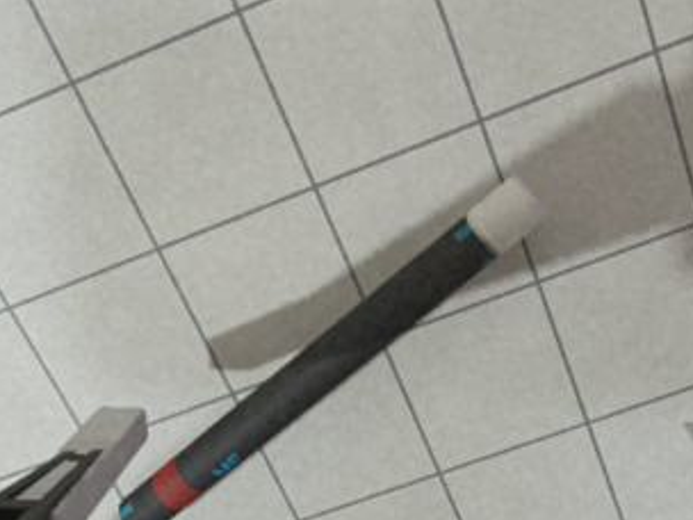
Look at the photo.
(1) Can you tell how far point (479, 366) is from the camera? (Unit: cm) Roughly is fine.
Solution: 15 centimetres.
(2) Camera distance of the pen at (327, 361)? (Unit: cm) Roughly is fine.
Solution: 14 centimetres.
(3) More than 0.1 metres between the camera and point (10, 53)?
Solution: Yes.
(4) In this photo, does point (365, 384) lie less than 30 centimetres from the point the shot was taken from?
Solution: Yes.
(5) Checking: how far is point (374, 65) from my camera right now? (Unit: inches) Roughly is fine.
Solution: 5 inches.
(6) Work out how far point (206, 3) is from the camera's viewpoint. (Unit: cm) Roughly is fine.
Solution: 13 centimetres.
